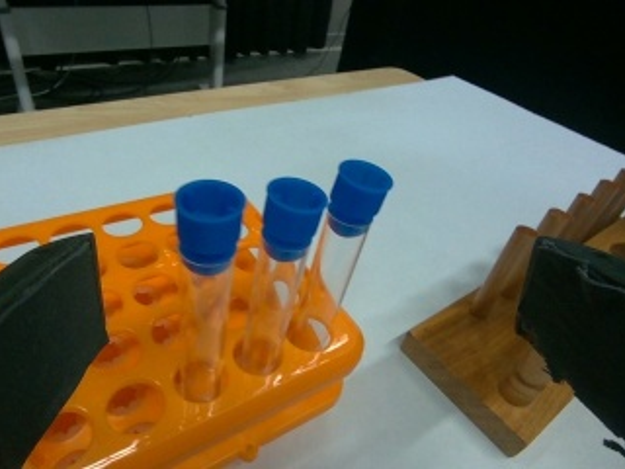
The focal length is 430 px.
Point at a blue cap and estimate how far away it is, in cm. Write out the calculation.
Pixel: (209, 200)
Edges: (209, 180), (209, 274)
Size in the image = 274 - 180 = 94 px
Actual size: about 2.2 cm
Distance = focal length * actual size / size in the image = 430 * 2.2 / 94 = 10.1 cm
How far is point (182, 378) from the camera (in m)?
0.14
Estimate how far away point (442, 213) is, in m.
0.33
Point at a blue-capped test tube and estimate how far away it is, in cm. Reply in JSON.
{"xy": [295, 200], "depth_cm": 11.2}
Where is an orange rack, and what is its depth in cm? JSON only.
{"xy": [127, 425], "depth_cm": 13.2}
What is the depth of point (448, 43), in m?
1.13
